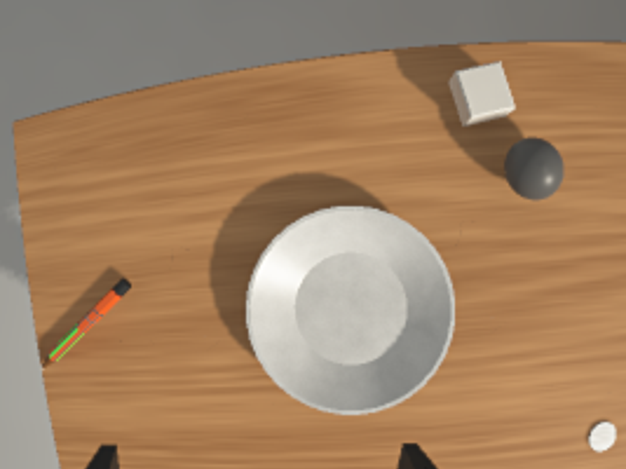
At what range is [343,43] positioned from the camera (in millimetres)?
1206

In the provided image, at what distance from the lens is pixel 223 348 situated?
400 mm

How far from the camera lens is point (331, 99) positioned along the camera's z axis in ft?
1.274

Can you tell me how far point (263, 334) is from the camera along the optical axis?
0.379 meters

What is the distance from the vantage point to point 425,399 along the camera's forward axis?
1.266 feet

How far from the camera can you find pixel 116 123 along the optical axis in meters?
0.405

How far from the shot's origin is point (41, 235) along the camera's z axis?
414 millimetres

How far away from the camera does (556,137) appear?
373 millimetres

